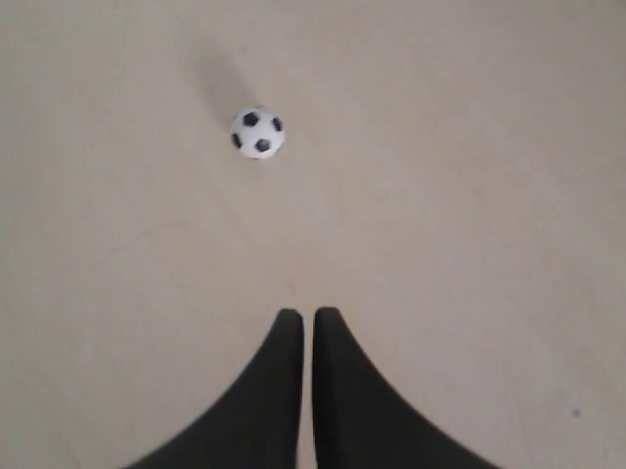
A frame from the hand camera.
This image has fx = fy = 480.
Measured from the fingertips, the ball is 20 centimetres away.
